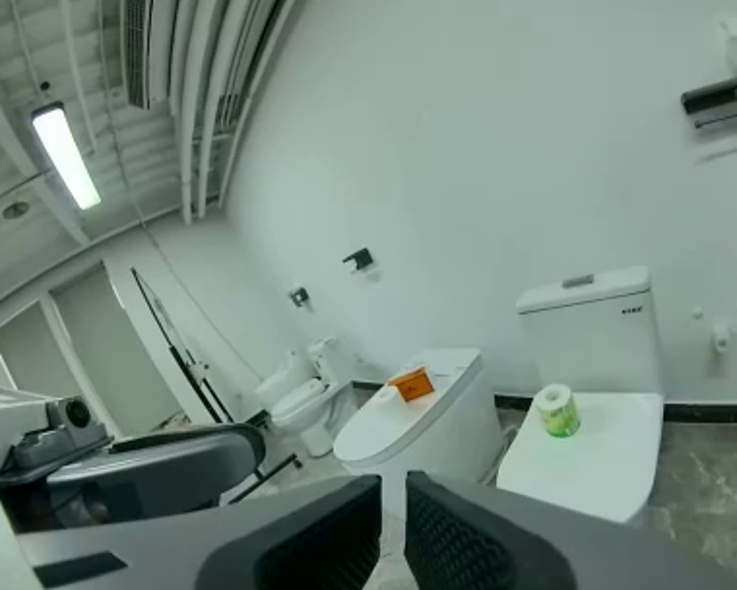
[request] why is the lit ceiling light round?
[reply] it isn't round, the lit ceiling light is a long straight bar.
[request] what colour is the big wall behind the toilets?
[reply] white
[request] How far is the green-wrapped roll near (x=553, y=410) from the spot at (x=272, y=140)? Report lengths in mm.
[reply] 2352 mm
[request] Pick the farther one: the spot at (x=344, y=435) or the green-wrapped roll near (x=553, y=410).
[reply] the spot at (x=344, y=435)
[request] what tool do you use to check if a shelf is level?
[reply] a spirit level
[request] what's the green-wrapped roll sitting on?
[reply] it's on the closed lid of the toilet on the right.
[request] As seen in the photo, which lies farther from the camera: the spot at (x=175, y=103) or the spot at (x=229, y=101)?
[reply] the spot at (x=229, y=101)
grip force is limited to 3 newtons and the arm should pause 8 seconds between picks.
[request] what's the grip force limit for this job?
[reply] 3 newtons
